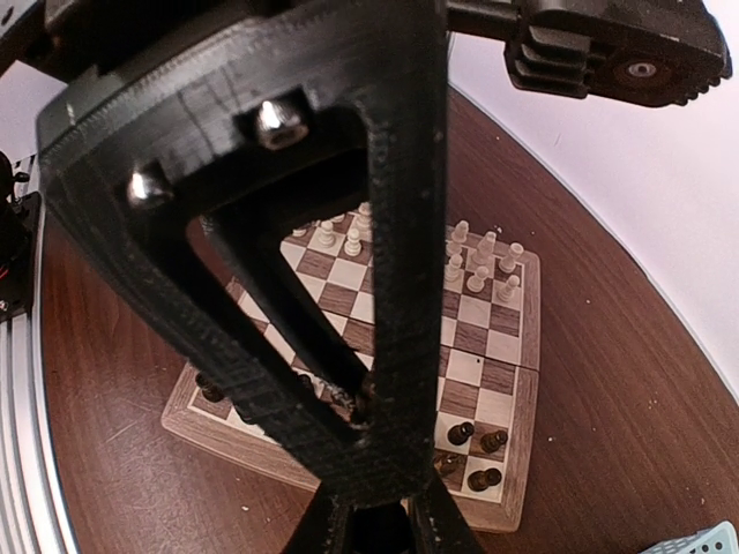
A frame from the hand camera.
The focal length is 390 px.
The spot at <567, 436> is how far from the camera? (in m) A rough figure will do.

Approximately 0.31 metres

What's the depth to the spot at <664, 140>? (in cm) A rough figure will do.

Approximately 40 centimetres

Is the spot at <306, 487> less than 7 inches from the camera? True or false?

False

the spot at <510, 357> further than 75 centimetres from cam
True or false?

False

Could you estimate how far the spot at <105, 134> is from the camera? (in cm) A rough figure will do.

Approximately 4 centimetres

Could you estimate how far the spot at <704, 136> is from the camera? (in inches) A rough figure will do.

Approximately 14 inches

